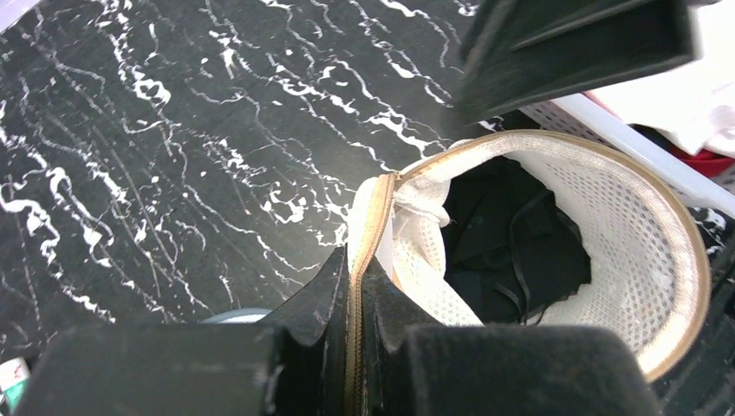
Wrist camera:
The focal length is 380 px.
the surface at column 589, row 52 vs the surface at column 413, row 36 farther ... the surface at column 413, row 36
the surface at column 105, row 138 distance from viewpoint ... 37.8cm
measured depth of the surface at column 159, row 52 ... 39.7cm
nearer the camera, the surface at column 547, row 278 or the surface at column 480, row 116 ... the surface at column 480, row 116
